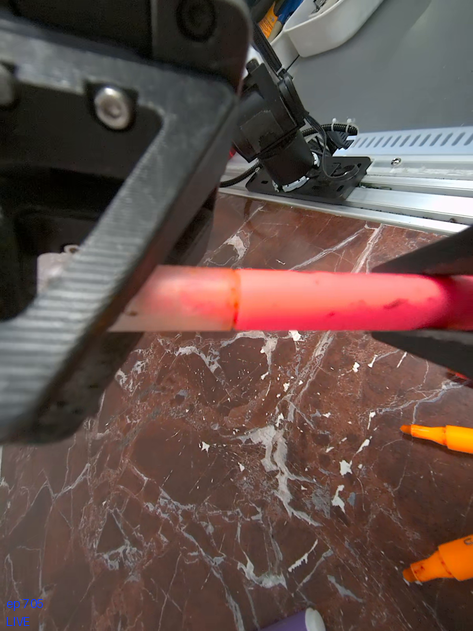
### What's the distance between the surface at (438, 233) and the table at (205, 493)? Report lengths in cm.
33.7

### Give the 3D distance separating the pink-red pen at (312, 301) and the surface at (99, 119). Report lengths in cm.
6.1

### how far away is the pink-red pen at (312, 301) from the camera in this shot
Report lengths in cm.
5.9

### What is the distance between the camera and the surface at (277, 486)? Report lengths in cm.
24.5

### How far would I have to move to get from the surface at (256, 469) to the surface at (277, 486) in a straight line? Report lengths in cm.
2.3

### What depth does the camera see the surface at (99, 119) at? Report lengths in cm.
5.8

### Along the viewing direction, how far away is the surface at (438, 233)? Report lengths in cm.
25.4

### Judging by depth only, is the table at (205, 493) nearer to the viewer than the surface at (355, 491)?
no

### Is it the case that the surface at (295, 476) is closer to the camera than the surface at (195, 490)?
yes

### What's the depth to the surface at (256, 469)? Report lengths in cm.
26.1

